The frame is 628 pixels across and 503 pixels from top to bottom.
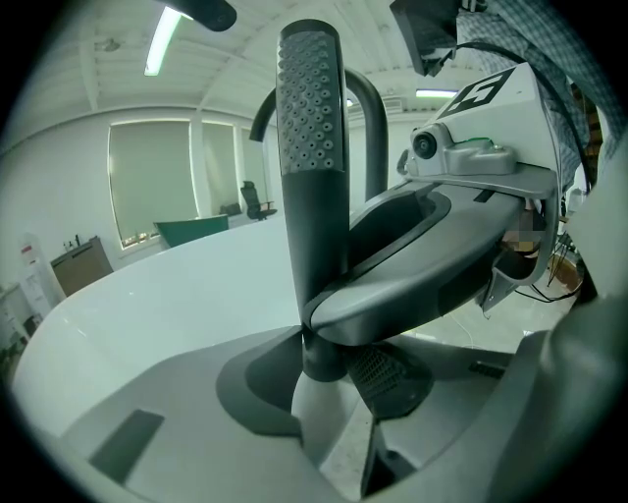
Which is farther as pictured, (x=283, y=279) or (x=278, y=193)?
(x=278, y=193)

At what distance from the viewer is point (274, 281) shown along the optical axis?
2.532 ft

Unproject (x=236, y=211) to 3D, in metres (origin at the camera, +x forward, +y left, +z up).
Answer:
(3.181, 1.909, 0.877)

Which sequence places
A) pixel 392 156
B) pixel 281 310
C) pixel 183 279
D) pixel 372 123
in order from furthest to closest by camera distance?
pixel 392 156, pixel 281 310, pixel 183 279, pixel 372 123

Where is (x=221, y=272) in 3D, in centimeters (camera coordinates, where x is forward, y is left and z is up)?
(56.7, 41.6, -10.1)

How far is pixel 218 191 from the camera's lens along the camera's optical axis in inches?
108.98

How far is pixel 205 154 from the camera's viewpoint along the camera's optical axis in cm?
233.0

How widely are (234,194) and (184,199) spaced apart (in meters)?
1.104

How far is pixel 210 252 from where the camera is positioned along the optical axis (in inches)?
21.50

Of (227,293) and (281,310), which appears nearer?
(227,293)

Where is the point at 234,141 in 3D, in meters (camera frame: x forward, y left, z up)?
(2.734, 1.956, 2.489)

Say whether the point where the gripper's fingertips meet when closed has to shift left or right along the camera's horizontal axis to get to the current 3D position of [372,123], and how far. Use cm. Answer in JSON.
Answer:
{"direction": "right", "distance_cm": 5.2}

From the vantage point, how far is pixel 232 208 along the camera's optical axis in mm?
3080

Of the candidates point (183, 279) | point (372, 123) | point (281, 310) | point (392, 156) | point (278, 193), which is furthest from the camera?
point (278, 193)

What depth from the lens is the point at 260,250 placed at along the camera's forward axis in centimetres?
74.7

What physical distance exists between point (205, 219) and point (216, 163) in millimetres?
1516

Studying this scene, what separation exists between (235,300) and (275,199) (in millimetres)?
3836

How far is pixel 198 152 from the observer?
2.193m

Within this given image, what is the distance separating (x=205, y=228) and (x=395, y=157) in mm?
4335

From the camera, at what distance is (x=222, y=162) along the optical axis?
2.676 metres

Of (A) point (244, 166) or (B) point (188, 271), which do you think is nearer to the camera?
(B) point (188, 271)

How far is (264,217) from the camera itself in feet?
10.644

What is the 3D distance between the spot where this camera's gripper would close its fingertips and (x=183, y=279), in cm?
60.8

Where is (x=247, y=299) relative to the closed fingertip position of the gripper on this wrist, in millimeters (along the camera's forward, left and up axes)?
(534, 341, -184)

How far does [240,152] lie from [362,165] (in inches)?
121.82

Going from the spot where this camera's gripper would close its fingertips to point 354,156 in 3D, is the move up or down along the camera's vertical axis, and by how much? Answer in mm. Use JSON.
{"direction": "up", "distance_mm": 2567}

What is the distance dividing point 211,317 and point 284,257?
486 mm
